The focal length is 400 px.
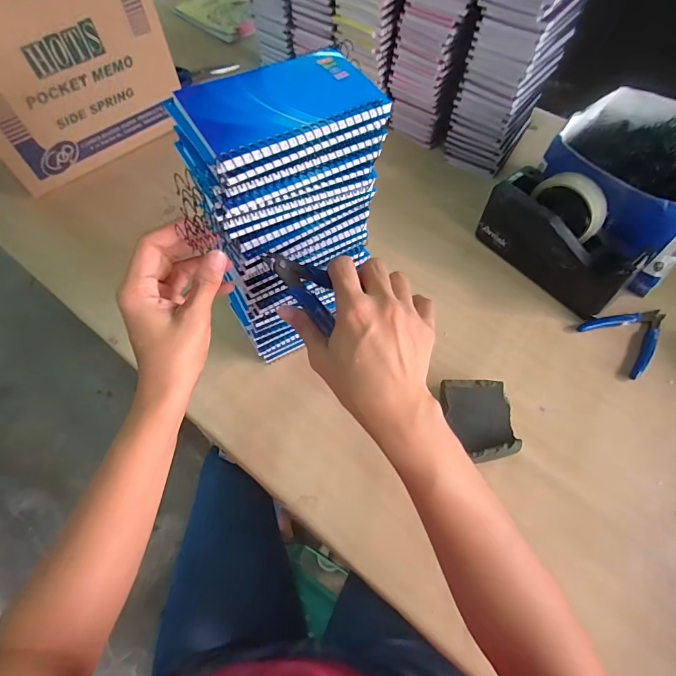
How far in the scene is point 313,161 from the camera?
290 mm

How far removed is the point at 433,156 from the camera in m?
0.741

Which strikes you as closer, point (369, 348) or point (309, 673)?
point (369, 348)

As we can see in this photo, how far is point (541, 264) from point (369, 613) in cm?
52.7

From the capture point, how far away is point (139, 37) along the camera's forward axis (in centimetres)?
64.6

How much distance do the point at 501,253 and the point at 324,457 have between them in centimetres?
39.8

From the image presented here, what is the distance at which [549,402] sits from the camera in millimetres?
489

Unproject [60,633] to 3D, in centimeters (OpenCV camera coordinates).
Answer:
(-19.4, 20.6, 27.7)

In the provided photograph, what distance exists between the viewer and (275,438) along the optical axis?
46.4 cm

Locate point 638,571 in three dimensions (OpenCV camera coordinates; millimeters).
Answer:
(304, 236, 401)

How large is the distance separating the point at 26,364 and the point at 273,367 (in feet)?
5.732

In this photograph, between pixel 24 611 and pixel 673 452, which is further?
pixel 673 452

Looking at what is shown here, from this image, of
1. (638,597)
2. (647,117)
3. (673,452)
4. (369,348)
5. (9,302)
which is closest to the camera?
(369,348)

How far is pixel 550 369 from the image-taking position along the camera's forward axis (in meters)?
0.513

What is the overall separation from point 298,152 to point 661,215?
1.480 ft

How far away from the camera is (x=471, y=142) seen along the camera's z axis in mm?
673

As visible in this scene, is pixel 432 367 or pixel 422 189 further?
pixel 422 189

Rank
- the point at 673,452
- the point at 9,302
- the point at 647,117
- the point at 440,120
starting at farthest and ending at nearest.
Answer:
the point at 9,302 > the point at 440,120 > the point at 647,117 > the point at 673,452

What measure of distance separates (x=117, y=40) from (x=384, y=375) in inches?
28.15

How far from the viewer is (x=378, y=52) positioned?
654mm

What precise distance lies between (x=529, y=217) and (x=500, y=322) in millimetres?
146

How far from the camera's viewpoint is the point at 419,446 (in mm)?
263

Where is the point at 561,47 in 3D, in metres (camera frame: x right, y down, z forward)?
(0.332, -0.431, 0.588)
